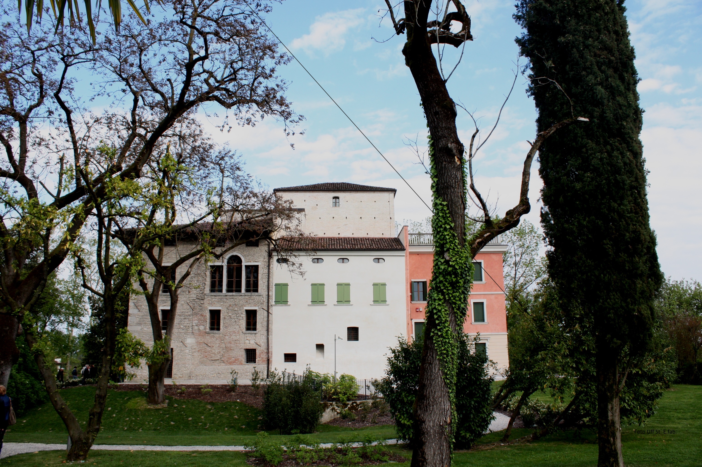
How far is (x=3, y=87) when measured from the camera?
1181 centimetres

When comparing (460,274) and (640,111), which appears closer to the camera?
(460,274)

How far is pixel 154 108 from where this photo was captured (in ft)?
51.4

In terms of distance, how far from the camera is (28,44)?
40.3 feet

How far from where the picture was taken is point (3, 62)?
12.1 metres

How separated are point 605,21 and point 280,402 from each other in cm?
1470

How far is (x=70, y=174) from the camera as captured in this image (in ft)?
31.2

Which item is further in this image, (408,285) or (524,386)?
(408,285)

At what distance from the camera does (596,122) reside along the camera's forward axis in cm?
1008

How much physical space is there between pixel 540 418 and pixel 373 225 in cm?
2130

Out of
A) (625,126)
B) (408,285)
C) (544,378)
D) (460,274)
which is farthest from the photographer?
(408,285)

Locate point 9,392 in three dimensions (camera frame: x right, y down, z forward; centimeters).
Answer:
(-1374, 638, 1897)

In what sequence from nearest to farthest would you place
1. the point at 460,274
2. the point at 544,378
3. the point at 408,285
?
the point at 460,274, the point at 544,378, the point at 408,285

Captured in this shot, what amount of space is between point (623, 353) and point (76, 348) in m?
53.4

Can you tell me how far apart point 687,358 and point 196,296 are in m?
29.0

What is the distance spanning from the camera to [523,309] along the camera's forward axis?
13.2 m

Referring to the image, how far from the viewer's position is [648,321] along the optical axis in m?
9.48

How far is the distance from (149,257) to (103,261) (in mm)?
6580

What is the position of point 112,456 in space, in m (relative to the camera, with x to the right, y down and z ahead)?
(-5.31, 4.97, 10.51)

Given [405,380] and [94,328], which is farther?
[94,328]

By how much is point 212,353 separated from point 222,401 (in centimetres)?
611

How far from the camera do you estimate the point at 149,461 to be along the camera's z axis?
10016 mm

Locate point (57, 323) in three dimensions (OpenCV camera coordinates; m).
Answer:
(-25.43, 7.82, 40.94)
